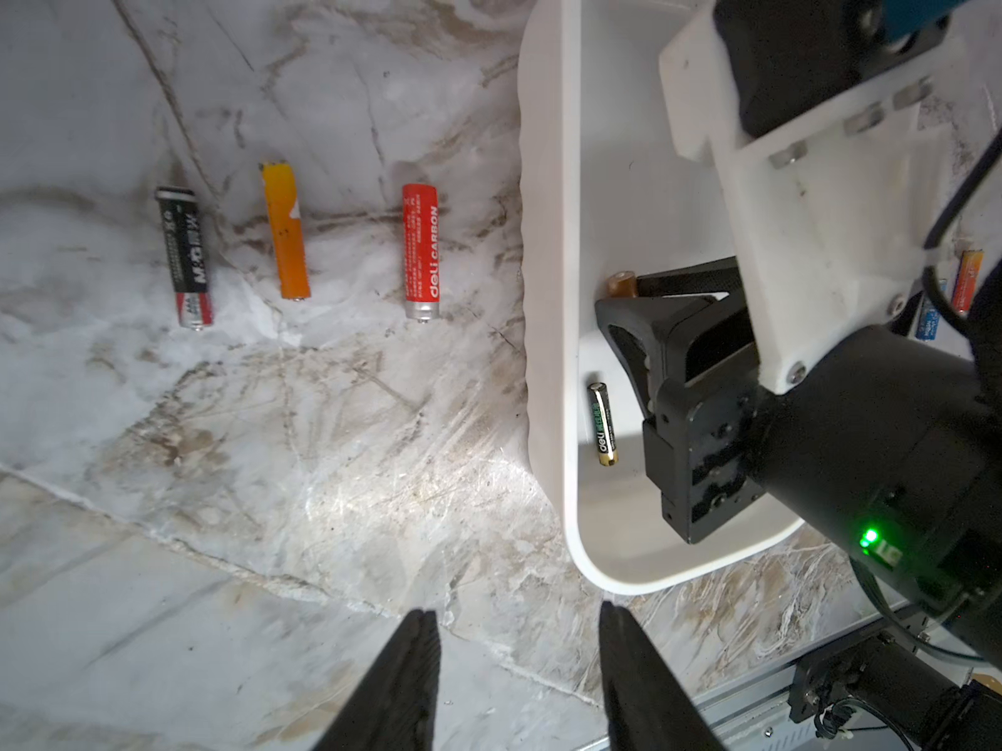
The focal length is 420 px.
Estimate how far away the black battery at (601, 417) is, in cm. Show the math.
Actual size ≈ 4.6 cm
Edges: (596, 382), (609, 466)
Apparent size = sqrt((609 - 596)^2 + (466 - 382)^2) = 85 px
Distance from the camera = focal length * actual size / apparent size = 420 * 4.6 / 85 = 22.7 cm
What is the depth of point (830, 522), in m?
0.113
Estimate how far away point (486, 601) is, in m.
0.237
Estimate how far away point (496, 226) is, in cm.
18.6
